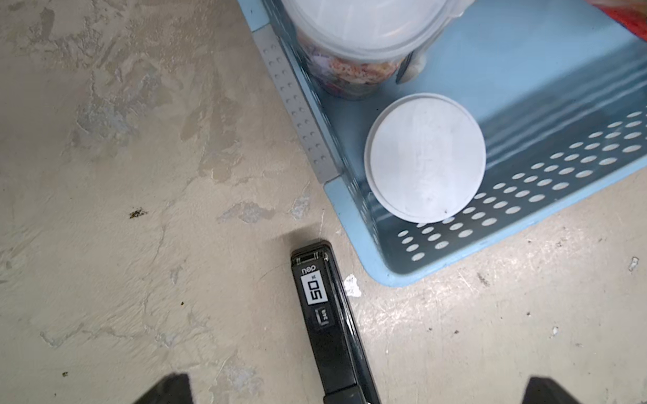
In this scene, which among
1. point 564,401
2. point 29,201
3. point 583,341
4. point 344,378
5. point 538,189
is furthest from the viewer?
point 29,201

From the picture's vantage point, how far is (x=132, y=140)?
0.272m

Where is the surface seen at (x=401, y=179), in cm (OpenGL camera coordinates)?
(4.3, 1.1, -18.6)

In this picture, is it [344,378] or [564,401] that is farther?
[344,378]

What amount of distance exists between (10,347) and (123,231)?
0.403 feet

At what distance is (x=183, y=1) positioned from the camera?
0.258 meters

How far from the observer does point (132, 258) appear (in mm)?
283

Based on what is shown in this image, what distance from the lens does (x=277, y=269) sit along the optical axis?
0.903 feet

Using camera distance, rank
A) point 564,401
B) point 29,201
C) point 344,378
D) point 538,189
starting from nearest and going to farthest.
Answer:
1. point 564,401
2. point 538,189
3. point 344,378
4. point 29,201

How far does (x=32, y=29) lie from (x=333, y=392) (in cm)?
31.2

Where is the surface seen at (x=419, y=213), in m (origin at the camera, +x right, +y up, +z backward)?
(0.053, -0.005, -0.187)

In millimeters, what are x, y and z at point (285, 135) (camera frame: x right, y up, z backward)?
(-27, 46, -263)

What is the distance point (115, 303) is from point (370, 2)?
0.278 meters

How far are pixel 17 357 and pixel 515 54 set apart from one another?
1.414 feet

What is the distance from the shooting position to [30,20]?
268 millimetres

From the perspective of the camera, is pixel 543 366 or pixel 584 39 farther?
pixel 543 366

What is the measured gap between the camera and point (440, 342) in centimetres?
27.3

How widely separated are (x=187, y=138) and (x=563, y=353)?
331 millimetres

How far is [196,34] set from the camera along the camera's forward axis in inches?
10.24

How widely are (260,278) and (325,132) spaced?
0.424ft

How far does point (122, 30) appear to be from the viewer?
0.866 ft

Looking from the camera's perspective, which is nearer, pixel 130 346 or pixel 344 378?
pixel 344 378

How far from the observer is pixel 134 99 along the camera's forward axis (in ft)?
0.883
